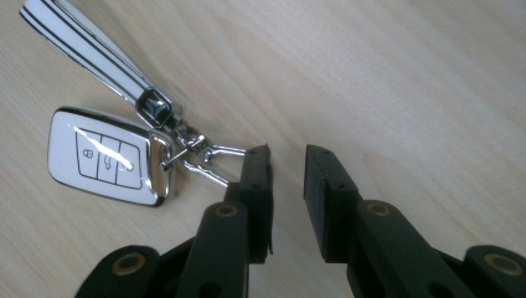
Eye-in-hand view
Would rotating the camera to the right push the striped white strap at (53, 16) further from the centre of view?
yes
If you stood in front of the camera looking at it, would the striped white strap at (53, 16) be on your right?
yes
